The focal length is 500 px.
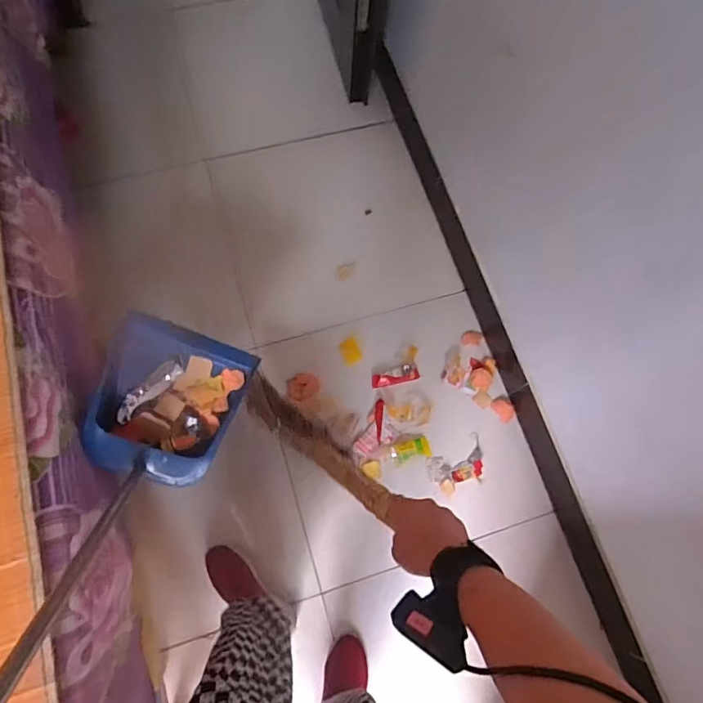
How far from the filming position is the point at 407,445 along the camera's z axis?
124.2 cm

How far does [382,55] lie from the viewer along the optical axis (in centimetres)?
147.2

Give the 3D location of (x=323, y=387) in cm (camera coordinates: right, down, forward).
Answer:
(-7.3, 9.2, 127.5)

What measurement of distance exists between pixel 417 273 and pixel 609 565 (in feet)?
2.72

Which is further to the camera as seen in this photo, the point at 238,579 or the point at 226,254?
the point at 226,254

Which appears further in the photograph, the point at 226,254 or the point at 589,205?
the point at 226,254

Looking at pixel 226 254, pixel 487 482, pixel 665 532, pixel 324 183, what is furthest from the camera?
pixel 324 183

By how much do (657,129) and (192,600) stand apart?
1244 mm

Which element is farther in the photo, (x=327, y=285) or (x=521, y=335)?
(x=327, y=285)

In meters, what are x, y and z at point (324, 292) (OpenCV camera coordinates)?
(-0.076, -0.164, 1.372)

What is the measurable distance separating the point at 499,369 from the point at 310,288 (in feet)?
1.85

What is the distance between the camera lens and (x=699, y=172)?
64.8cm

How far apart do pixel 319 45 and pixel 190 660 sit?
1810 mm

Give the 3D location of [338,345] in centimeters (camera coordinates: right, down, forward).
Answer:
(-3.3, -1.6, 130.7)

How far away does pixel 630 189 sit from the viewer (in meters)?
0.78

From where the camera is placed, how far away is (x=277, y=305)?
1.34m

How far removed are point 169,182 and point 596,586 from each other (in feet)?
5.01

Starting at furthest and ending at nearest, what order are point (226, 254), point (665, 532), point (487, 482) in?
1. point (226, 254)
2. point (487, 482)
3. point (665, 532)

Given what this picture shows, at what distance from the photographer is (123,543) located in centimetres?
82.3

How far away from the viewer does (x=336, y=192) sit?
4.995ft

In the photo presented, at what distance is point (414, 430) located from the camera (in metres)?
1.25

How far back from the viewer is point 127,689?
28.41 inches

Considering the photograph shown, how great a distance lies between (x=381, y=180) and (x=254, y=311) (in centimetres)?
58.0
